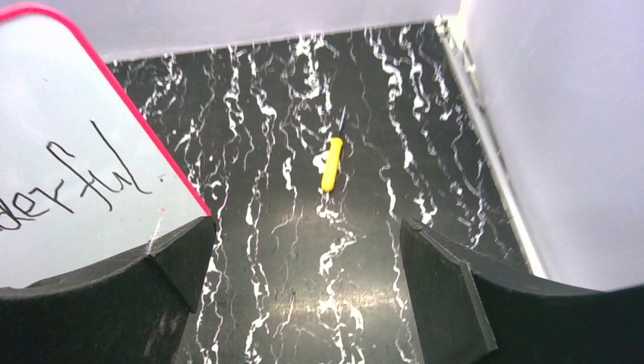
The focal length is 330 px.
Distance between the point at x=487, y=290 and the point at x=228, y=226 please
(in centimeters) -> 41.3 cm
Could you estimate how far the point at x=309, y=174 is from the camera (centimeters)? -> 47.8 cm
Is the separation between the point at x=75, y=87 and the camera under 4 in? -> no
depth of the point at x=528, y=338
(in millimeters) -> 60 mm
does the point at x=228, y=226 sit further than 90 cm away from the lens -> no
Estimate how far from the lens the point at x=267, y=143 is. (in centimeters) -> 50.9 cm
